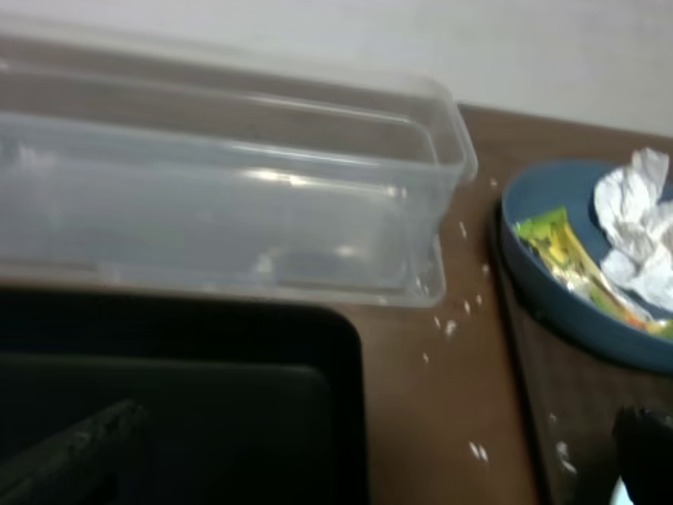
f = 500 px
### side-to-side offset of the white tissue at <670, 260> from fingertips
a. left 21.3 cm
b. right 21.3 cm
b

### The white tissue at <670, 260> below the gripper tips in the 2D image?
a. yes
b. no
b

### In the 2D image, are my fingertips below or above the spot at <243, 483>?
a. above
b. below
a

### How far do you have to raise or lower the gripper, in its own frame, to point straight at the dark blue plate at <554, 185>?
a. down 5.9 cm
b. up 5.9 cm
a

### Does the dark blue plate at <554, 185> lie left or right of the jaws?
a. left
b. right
b

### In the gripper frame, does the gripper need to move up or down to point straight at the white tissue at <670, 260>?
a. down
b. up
a

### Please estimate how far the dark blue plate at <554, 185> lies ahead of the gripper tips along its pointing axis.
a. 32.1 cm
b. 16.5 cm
a

